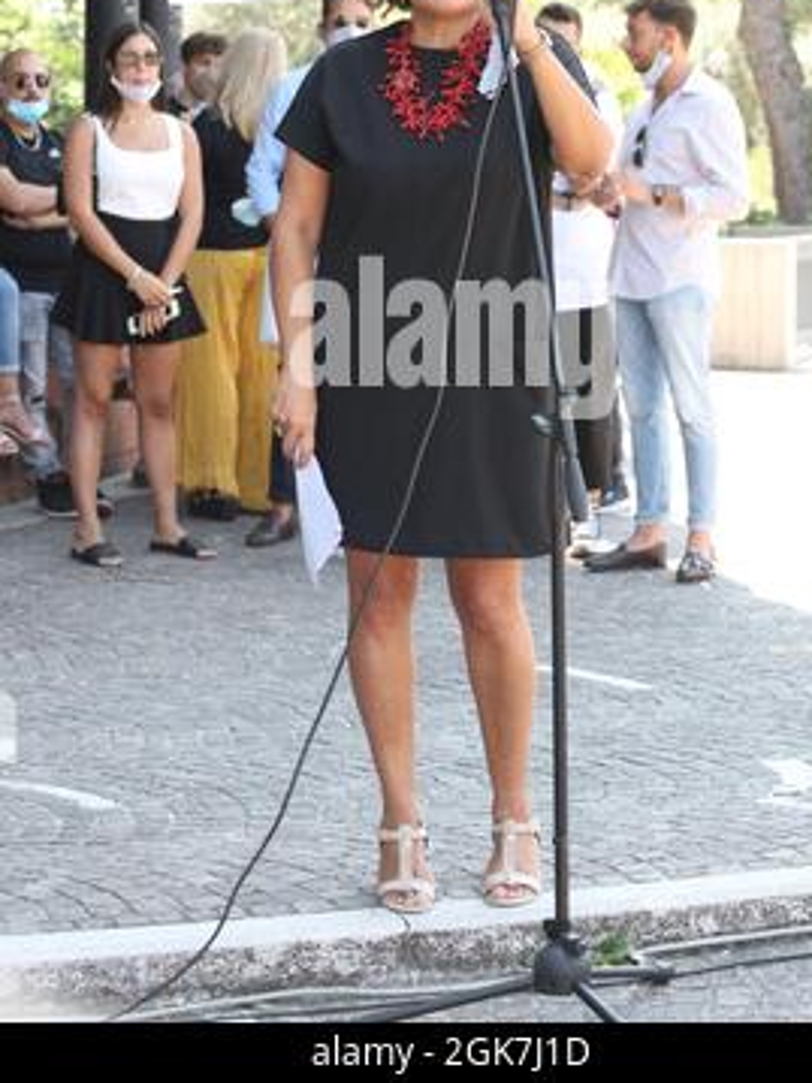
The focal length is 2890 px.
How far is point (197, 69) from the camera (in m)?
11.750
